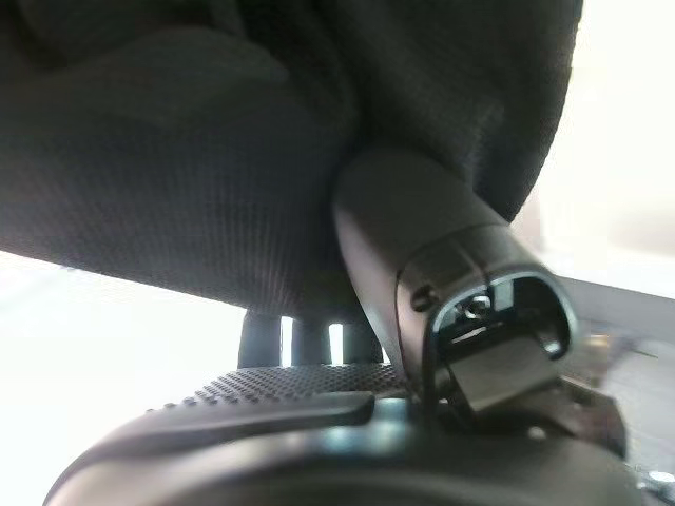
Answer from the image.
the spot at pixel x=508, y=425 depth value ... 48mm
